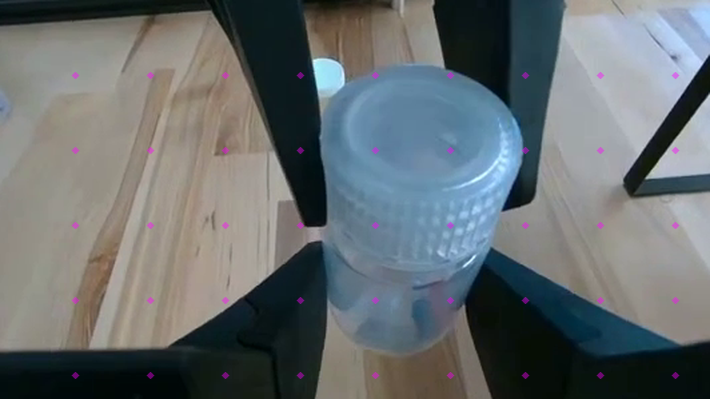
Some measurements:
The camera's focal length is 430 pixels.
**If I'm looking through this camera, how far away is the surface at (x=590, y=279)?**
0.216 m

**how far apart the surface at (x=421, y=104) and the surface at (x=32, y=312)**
0.240 m

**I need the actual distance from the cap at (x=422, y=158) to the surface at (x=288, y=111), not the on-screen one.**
0.029 m

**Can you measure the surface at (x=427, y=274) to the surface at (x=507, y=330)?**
0.019 m

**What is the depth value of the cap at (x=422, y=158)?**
0.065 m

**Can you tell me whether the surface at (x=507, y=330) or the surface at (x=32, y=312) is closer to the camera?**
the surface at (x=507, y=330)

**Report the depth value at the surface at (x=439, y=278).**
0.077 m

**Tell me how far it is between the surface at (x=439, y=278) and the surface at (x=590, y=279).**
0.175 m

